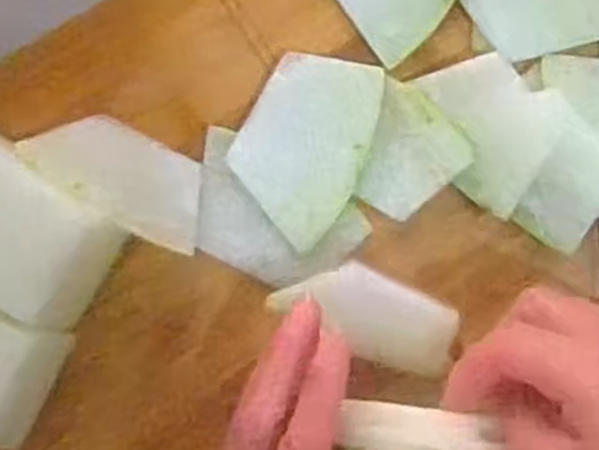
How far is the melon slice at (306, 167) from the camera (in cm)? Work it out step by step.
Opposite edges: (383, 71), (293, 251)
Actual size ≈ 8.5 cm
Size in the image = √((383 - 293)² + (251 - 71)²) = 201 px
Focal length ≈ 930 px
Distance from the camera = focal length × actual size / size in the image = 930 × 8.5 / 201 = 39.3 cm
